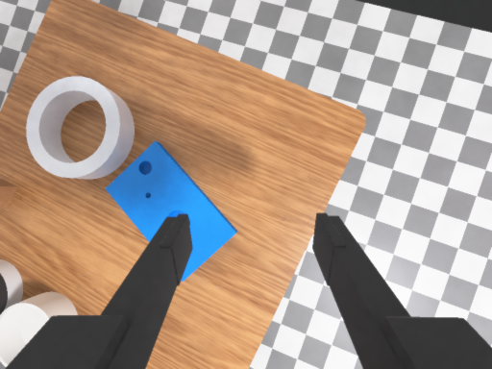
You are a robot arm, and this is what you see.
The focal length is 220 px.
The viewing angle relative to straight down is 6 deg.
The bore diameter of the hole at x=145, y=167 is 15 mm.
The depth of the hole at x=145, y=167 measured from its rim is 9 mm.
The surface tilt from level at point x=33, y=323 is 0 deg.
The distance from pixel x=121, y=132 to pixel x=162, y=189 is 72 mm.
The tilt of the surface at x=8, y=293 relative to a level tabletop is 89 deg.
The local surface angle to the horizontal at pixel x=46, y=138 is 90 deg.
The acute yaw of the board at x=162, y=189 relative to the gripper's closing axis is 48 deg.
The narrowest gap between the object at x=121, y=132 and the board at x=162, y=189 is 13 mm.
